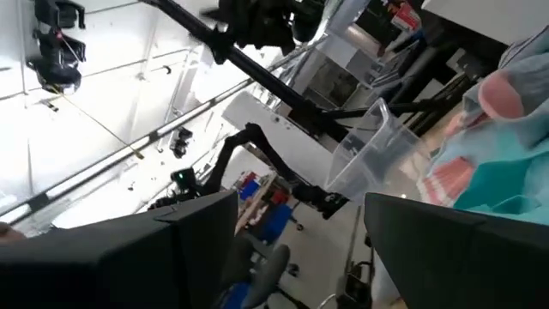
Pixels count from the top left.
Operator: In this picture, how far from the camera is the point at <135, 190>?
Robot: around 4.53 meters
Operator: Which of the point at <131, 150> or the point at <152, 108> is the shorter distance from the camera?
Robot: the point at <131, 150>
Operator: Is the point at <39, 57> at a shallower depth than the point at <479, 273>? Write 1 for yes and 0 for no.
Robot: 0
